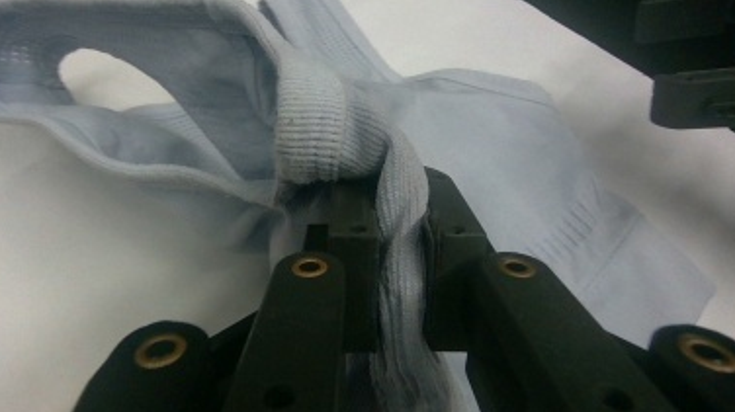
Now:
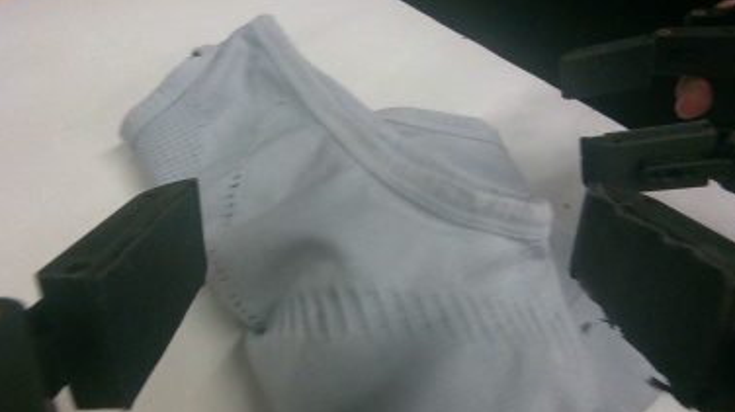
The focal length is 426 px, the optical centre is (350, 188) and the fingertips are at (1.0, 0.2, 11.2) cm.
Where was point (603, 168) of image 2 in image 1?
[672, 104]
